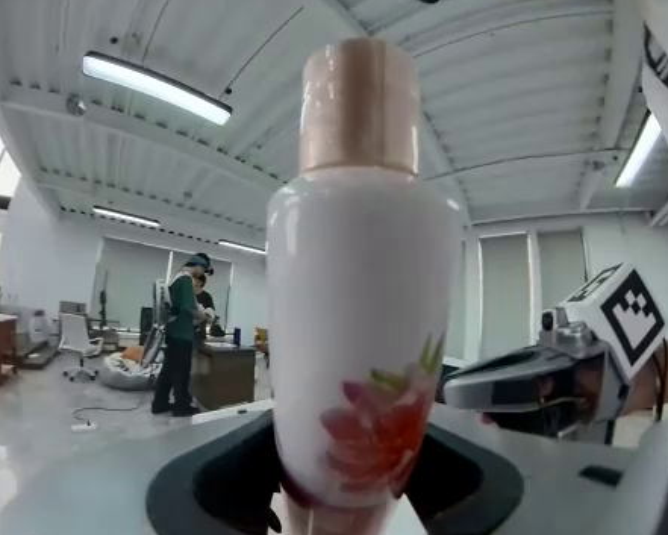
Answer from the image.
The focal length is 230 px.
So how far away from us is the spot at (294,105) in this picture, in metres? 1.923
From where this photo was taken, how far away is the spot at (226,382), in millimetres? 2026
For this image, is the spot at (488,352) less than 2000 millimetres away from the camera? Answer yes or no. no
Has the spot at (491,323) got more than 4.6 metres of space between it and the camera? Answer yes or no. no
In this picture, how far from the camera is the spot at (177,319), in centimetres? 206.0
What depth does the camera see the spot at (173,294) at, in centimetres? 211.5
